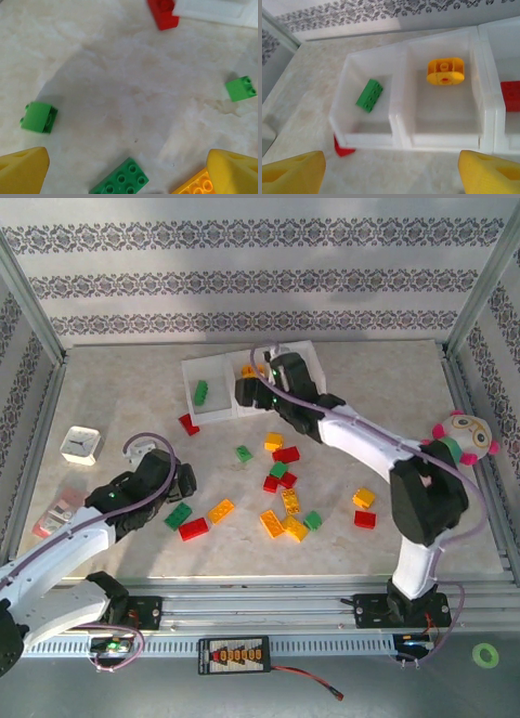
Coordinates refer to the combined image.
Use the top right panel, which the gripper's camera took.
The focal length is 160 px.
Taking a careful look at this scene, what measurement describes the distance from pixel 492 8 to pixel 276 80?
2.316 ft

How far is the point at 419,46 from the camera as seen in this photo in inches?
10.89

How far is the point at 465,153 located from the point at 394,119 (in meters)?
0.144

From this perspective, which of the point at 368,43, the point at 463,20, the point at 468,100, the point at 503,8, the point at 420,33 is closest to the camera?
the point at 468,100

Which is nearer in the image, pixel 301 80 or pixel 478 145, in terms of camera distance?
pixel 478 145

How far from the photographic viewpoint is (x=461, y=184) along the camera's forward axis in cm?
22.2

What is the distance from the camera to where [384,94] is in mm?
346

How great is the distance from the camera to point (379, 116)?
0.323 meters

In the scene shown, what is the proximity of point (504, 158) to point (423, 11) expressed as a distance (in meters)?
0.330

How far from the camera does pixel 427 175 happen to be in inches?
9.60

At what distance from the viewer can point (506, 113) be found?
24.0 cm

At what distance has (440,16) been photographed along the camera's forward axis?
364mm

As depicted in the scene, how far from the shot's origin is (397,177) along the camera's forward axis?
0.258 meters

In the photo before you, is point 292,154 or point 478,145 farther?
point 292,154

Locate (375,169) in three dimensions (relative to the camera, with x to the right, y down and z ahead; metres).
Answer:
(-0.027, 0.124, 0.277)

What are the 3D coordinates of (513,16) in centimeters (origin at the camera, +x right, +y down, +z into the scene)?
(24.5, -16.5, 31.6)

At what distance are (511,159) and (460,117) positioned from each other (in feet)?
0.283

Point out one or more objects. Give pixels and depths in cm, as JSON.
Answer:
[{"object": "yellow-orange lego", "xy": [445, 71], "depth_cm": 26.8}, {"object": "green lego", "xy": [369, 95], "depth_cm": 31.7}, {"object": "containers", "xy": [401, 121], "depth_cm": 22.4}]
